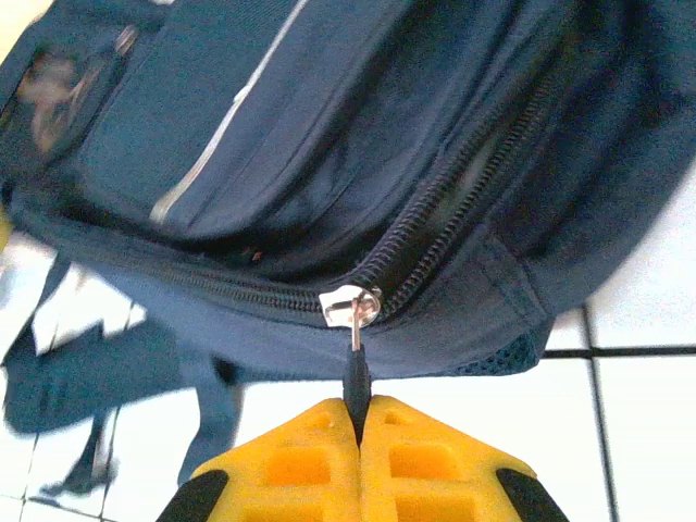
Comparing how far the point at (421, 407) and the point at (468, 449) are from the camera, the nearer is the point at (468, 449).
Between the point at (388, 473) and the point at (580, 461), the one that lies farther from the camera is the point at (580, 461).
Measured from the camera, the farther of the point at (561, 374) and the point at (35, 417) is the point at (35, 417).
